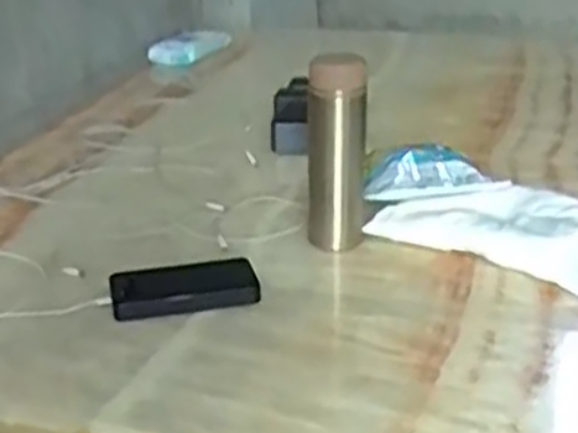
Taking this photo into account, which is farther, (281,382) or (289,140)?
(289,140)

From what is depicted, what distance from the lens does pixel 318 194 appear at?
1.09 m

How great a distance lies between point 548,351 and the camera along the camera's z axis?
914mm

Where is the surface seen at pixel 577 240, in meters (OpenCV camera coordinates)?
(0.329, 0.028, 1.074)

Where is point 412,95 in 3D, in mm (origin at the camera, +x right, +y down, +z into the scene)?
(234, -229, 1758)

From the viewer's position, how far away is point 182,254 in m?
1.13

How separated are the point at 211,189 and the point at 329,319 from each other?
49.4 cm

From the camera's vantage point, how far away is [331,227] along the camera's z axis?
1.12 meters

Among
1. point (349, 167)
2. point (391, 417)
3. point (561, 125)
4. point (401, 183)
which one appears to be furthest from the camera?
point (561, 125)

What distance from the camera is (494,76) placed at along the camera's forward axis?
1.89 meters

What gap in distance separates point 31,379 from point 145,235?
323 mm

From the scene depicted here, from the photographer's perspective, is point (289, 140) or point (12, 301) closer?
point (12, 301)

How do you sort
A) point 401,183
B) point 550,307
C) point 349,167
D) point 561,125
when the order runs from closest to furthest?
1. point 550,307
2. point 349,167
3. point 401,183
4. point 561,125

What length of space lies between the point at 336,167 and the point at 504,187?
0.808 ft

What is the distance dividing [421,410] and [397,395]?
34 millimetres

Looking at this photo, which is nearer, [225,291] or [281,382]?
[281,382]

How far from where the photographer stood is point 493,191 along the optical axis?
119.3 cm

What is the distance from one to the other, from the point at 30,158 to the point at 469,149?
28.58 inches

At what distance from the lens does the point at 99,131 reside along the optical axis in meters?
1.59

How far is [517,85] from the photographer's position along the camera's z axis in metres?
1.81

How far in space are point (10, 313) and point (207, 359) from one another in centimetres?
26.8

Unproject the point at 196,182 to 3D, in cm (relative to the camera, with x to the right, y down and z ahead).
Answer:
(-14.3, -5.3, 140.0)

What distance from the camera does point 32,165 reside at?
4.874 ft
